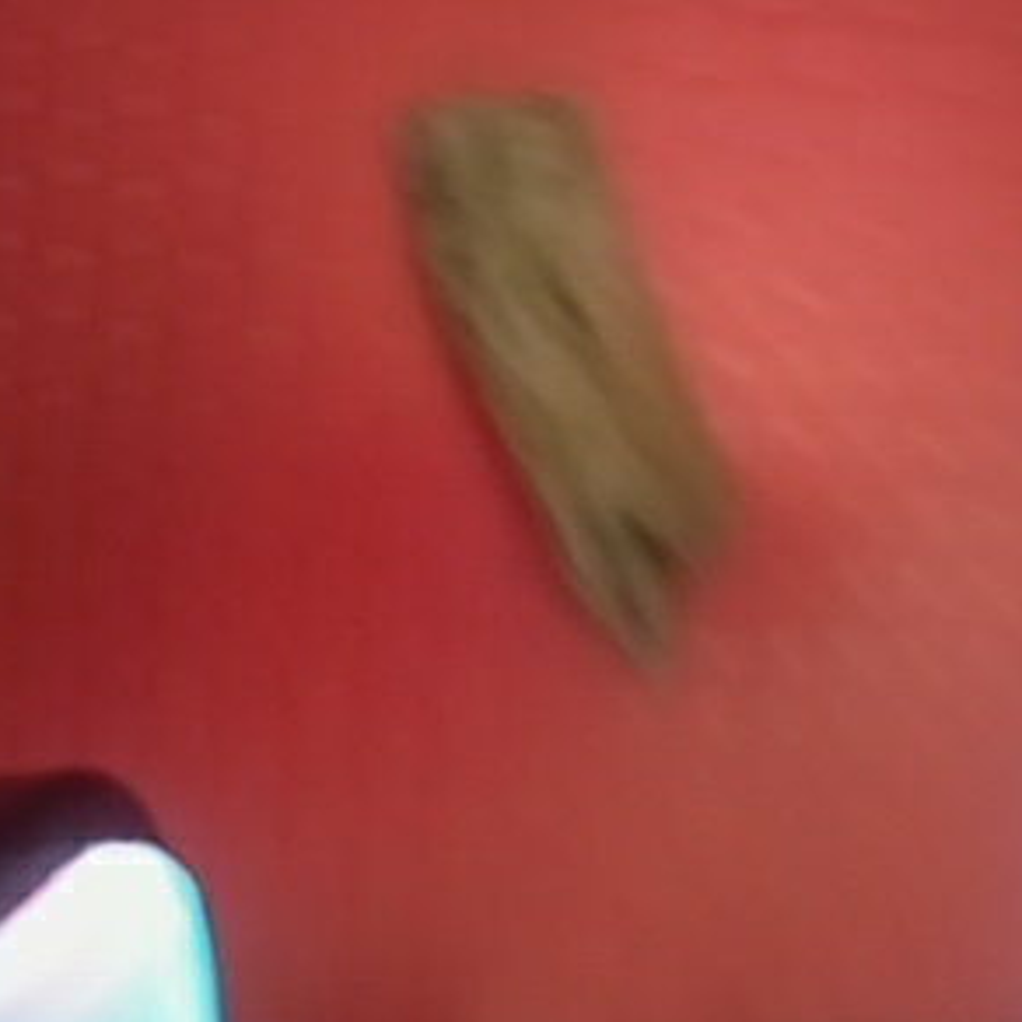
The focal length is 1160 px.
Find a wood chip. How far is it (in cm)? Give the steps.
Location: (530, 260)
Edge pixels: (468, 100), (670, 611)
Apparent span = sqrt((670 - 468)^2 + (611 - 100)^2) = 549 px
Physical span ≈ 6.1 cm
Distance = focal length * physical span / apparent span = 1160 * 6.1 / 549 = 12.9 cm
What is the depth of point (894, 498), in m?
0.137
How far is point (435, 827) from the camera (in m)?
0.134
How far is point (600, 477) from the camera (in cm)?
12.4
